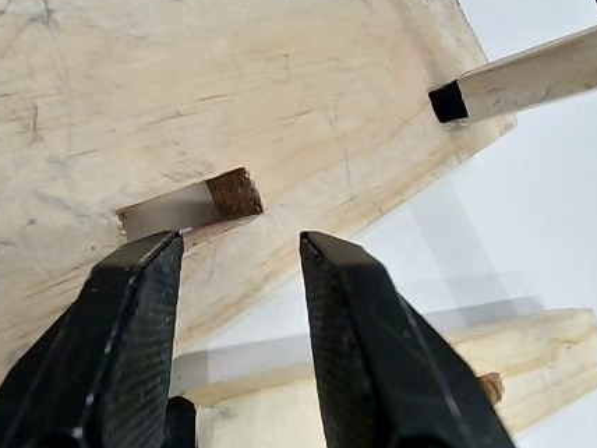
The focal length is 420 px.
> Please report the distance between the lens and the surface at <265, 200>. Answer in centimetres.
12.9
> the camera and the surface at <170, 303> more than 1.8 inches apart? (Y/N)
Y
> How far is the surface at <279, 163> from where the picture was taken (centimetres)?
13.6
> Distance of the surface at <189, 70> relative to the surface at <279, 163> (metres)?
0.040
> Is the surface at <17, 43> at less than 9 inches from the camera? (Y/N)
Y
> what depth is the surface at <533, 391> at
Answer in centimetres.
18.4
